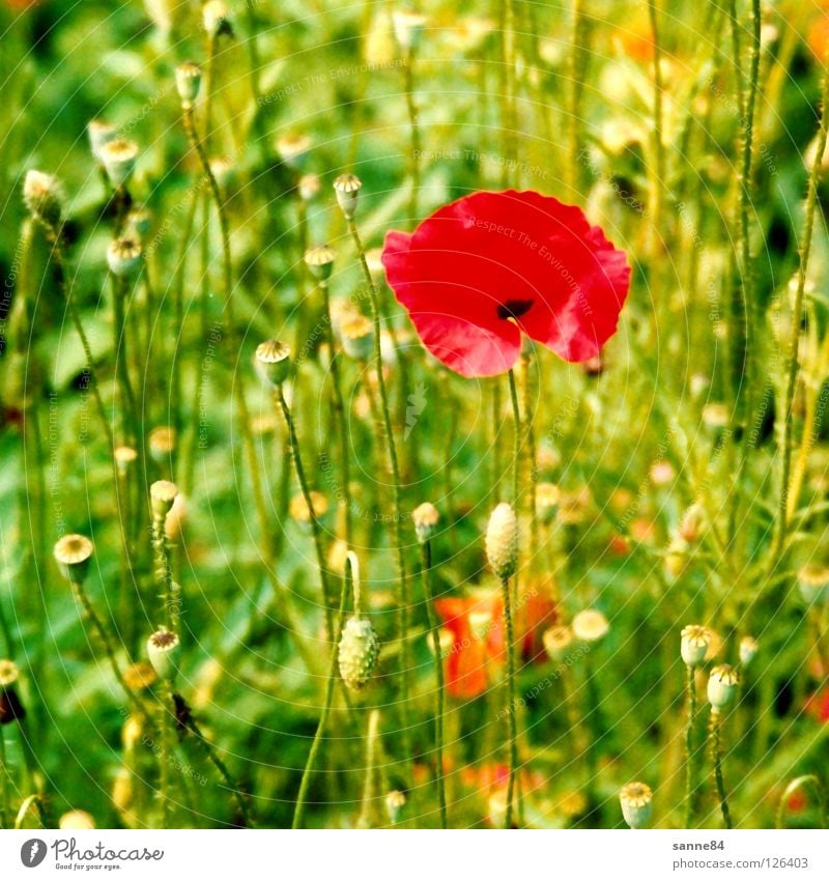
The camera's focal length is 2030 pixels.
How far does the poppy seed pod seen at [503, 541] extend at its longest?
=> 2.2 centimeters
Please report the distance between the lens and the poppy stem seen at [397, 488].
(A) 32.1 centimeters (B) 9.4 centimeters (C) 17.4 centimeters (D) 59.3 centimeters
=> (D)
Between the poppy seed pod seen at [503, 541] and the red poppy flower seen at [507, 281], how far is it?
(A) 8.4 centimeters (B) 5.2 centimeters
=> (A)
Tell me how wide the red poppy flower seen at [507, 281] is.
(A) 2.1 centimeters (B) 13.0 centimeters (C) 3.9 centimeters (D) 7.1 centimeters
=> (D)
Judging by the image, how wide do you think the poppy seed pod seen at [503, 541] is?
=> 0.9 centimeters
